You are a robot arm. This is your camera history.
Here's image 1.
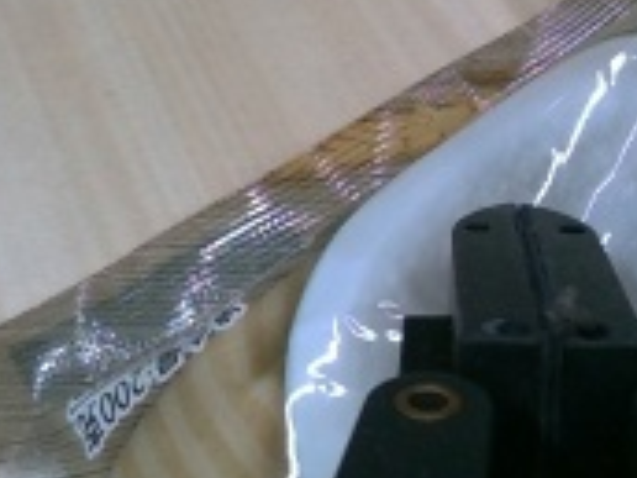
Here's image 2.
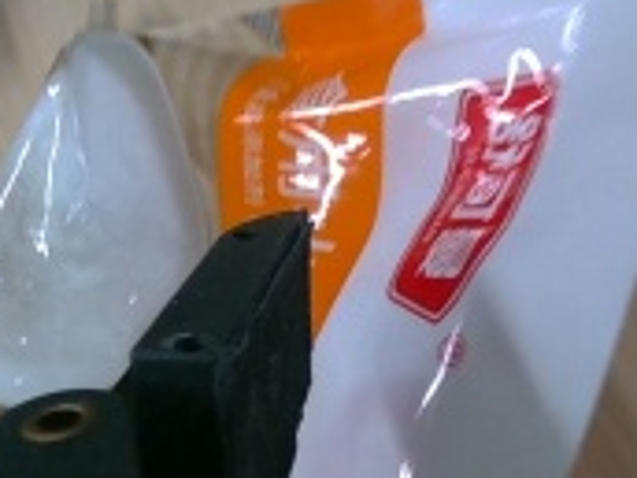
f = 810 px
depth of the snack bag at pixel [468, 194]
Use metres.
approx. 0.140 metres
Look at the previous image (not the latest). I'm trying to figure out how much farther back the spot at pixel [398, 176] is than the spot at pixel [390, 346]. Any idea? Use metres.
approx. 0.022 metres
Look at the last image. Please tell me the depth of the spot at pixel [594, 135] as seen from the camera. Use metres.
approx. 0.132 metres
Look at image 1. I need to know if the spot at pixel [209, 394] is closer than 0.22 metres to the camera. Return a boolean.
true
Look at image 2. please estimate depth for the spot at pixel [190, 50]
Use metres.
approx. 0.181 metres
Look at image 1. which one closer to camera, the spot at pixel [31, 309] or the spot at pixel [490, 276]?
the spot at pixel [490, 276]
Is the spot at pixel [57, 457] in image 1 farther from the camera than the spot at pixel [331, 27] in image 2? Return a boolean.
false
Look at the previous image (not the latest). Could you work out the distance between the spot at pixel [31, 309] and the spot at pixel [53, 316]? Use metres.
approx. 0.004 metres
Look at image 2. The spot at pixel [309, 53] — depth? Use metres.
approx. 0.163 metres
